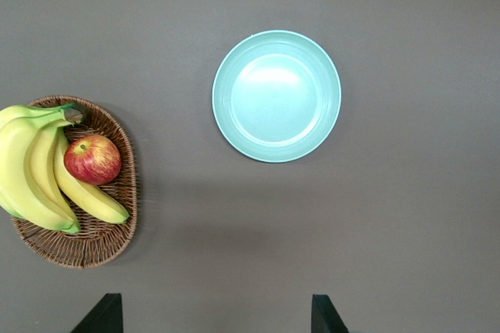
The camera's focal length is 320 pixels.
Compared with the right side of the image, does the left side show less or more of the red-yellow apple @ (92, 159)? more
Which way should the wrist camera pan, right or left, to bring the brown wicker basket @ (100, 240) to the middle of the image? left
